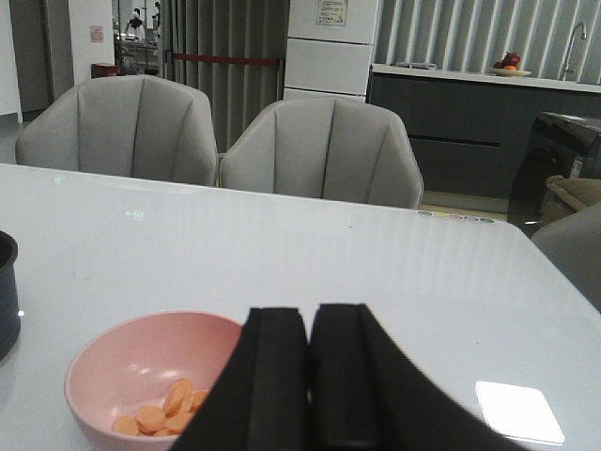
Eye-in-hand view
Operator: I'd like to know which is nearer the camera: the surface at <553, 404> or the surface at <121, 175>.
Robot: the surface at <553, 404>
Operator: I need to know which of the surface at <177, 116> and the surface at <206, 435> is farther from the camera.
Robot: the surface at <177, 116>
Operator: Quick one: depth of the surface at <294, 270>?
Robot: around 61 centimeters
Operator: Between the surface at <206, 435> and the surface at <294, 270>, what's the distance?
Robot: around 54 centimeters
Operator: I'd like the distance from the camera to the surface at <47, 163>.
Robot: around 114 centimeters
